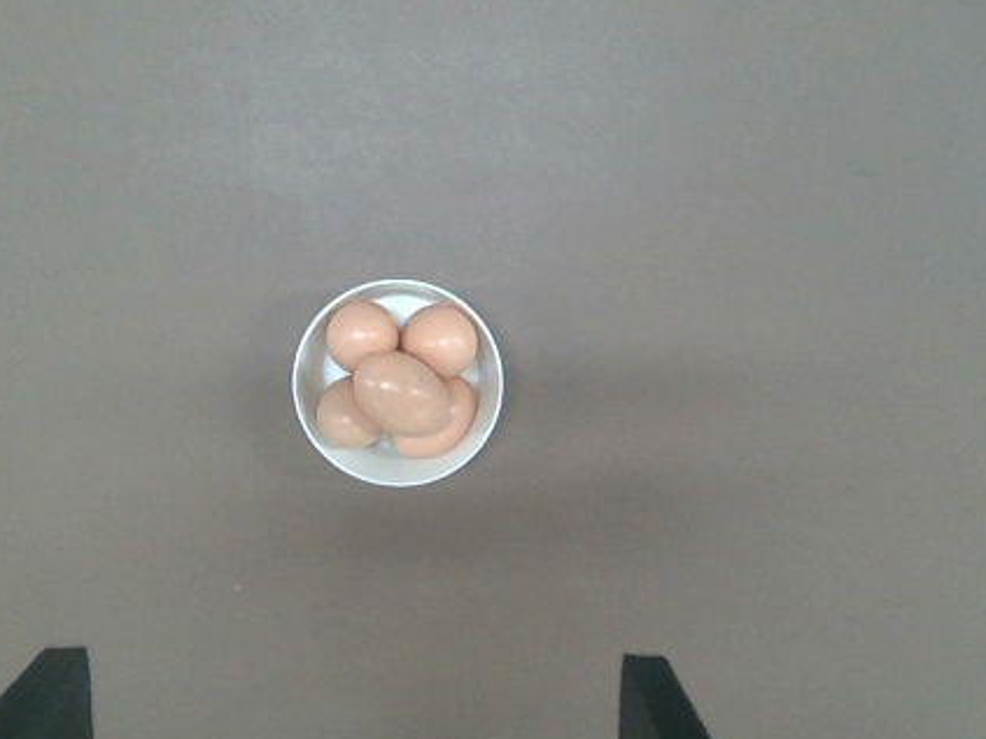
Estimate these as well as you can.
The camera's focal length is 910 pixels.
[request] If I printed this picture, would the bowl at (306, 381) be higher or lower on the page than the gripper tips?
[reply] The bowl at (306, 381) is higher in the picture.
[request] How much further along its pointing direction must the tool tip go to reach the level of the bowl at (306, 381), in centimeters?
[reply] Still 36.4 centimeters.
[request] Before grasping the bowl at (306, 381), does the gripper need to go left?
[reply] Yes
